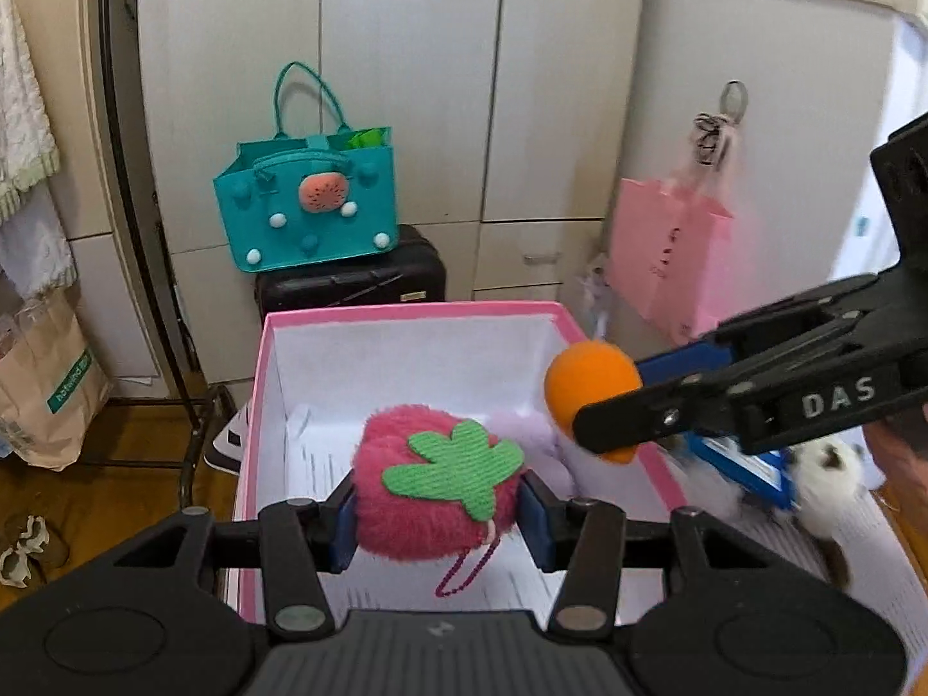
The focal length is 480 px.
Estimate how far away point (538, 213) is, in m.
1.09
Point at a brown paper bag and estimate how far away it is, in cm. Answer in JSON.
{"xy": [37, 381], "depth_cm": 76.2}
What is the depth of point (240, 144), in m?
0.76
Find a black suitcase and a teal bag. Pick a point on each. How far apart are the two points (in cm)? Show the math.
Black suitcase: at (411, 271), depth ~ 86.2 cm
Teal bag: at (315, 199), depth ~ 71.1 cm
Gap across the image ~ 17.3 cm
Depth gap = 86.2 - 71.1 = 15.1 cm
Distance = sqrt(gap across the image**2 + depth gap**2) = sqrt(17.3**2 + 15.1**2) = 23.0 cm
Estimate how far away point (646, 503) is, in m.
0.23
